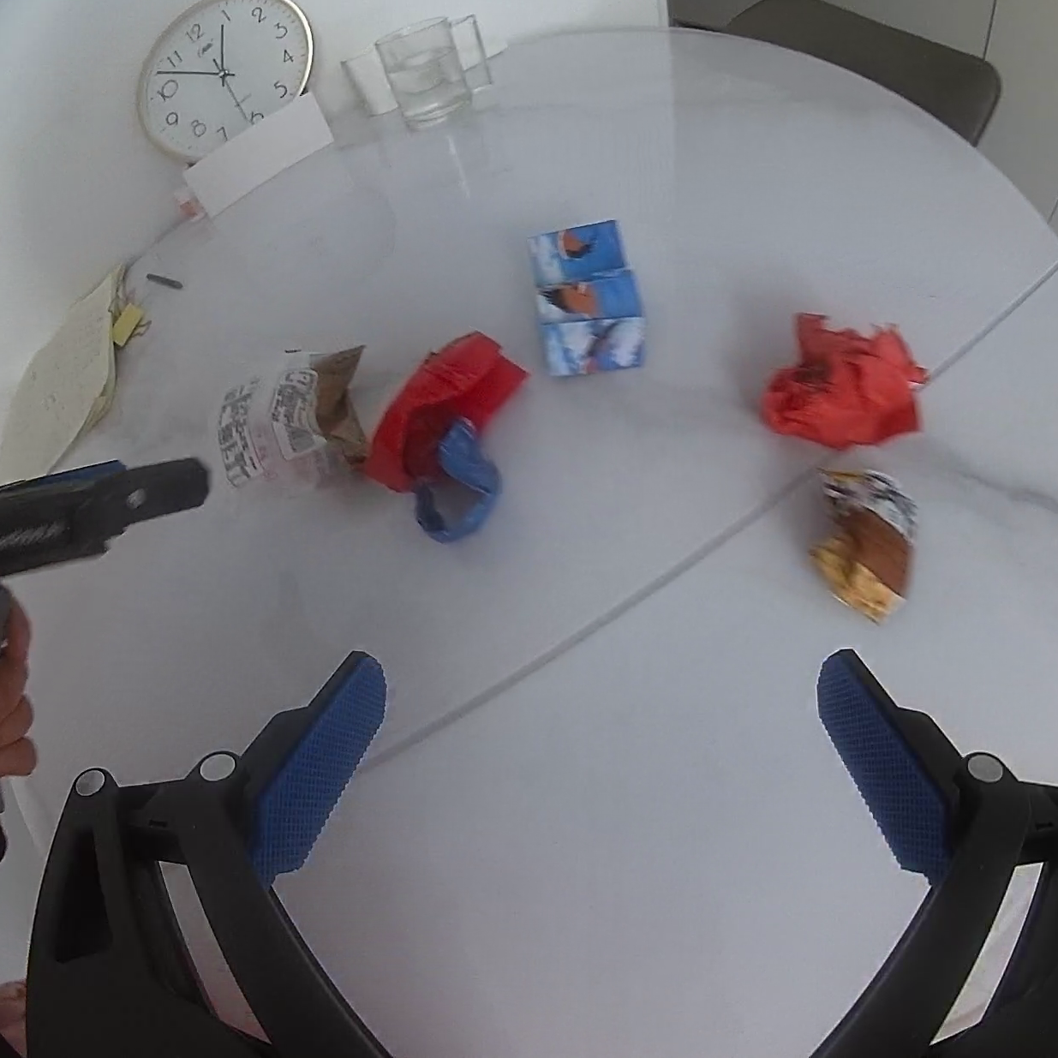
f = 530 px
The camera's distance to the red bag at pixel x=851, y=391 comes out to twenty-two centimetres.
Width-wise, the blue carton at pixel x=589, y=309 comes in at five centimetres.
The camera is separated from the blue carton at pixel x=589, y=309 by twenty-four centimetres.
